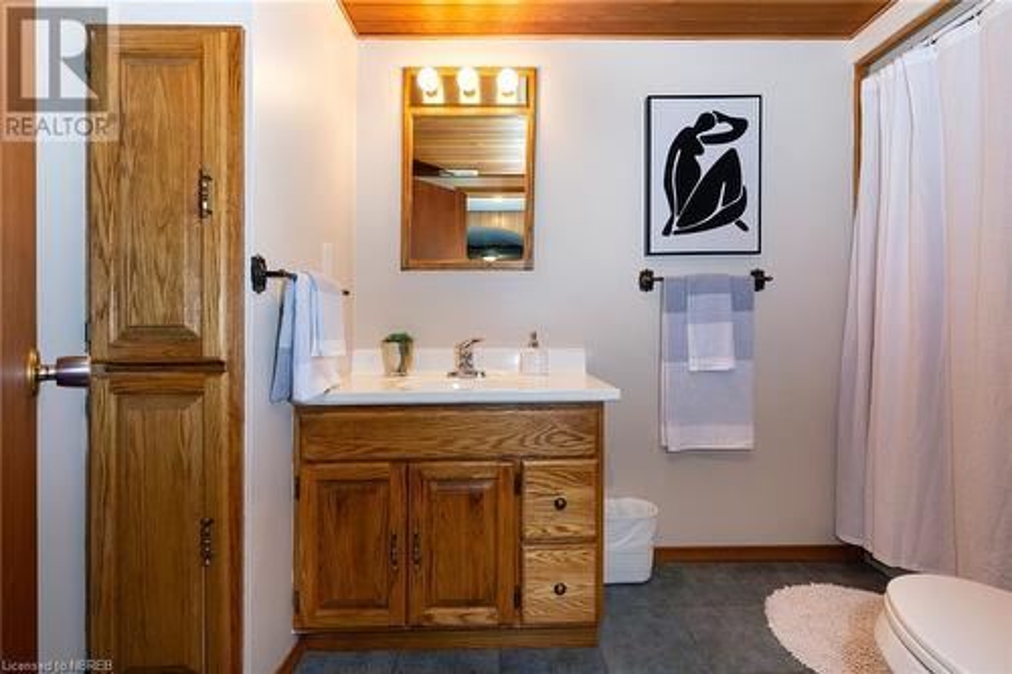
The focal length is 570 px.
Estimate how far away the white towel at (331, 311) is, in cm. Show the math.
Edges: (322, 274), (326, 357)
True span ≈ 26.3 cm
Span in the image = √((326 - 322)² + (357 - 274)²) = 83 px
Depth = focal length · true span / span in the image = 570 · 26.3 / 83 = 180.6 cm
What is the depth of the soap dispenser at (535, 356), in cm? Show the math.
Edges: (533, 331), (533, 375)
True span ≈ 19.2 cm
Span in the image = 375 - 331 = 44 px
Depth = focal length · true span / span in the image = 570 · 19.2 / 44 = 248.7 cm
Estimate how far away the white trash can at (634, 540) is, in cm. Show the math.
Edges: (630, 496), (629, 584)
True span ≈ 35.6 cm
Span in the image = √((630 - 629)² + (584 - 496)²) = 88 px
Depth = focal length · true span / span in the image = 570 · 35.6 / 88 = 230.6 cm
